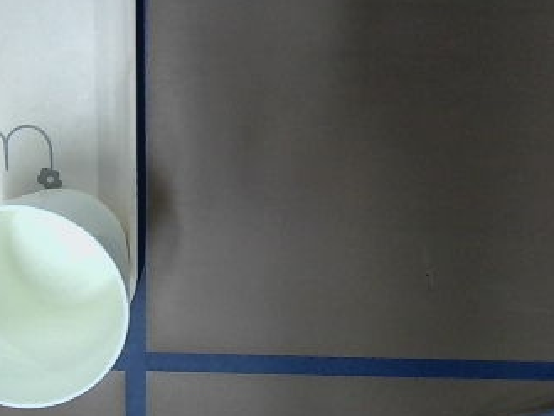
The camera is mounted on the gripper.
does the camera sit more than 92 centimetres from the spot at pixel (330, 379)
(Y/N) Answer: N
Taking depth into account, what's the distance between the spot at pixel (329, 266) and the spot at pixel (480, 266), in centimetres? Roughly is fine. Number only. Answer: 7
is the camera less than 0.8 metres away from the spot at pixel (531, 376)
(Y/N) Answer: Y
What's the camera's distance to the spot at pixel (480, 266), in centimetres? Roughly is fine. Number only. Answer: 37
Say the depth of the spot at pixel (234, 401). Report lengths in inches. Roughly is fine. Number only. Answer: 15
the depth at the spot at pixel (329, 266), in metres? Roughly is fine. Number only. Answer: 0.37
